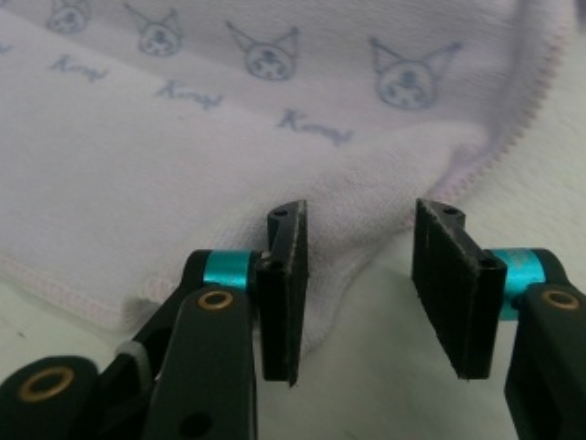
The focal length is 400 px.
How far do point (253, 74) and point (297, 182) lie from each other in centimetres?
5.4

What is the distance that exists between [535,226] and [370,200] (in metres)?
0.053

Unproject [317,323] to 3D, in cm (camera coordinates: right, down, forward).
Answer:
(0.7, 2.7, 10.4)

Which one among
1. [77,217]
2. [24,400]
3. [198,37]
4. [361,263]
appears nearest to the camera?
[24,400]

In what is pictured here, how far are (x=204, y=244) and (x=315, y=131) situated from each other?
0.162 ft

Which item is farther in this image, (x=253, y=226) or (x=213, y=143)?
(x=213, y=143)

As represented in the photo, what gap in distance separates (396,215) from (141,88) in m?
0.109

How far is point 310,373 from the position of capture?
0.326 ft

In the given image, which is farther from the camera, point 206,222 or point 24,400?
point 206,222

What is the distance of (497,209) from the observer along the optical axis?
0.114 meters

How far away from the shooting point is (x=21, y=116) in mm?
159

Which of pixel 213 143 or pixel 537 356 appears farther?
pixel 213 143

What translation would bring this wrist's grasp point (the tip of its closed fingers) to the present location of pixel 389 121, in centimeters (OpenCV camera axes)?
(1.2, -3.6, 0.6)

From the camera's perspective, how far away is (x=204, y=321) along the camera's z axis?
0.063 m

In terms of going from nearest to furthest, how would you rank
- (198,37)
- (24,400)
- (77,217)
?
(24,400)
(77,217)
(198,37)

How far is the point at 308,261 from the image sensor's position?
0.096m

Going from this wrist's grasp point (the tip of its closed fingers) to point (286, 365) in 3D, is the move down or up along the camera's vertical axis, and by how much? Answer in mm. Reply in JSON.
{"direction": "down", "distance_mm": 20}

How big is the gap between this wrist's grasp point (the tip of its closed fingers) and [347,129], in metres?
0.035

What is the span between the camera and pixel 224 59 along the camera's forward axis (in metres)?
0.145

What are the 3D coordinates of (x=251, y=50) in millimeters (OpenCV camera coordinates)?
(-14, -59, 138)

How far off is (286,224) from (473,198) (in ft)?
0.190

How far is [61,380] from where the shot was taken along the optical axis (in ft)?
0.186

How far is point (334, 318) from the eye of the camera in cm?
10.6

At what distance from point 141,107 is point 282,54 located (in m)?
0.054

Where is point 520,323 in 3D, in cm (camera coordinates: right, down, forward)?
(3.9, 1.8, 6.5)

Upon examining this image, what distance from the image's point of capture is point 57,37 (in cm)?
17.7

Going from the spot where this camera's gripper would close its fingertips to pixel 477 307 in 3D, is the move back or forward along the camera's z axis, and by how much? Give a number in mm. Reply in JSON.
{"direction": "back", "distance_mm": 45}
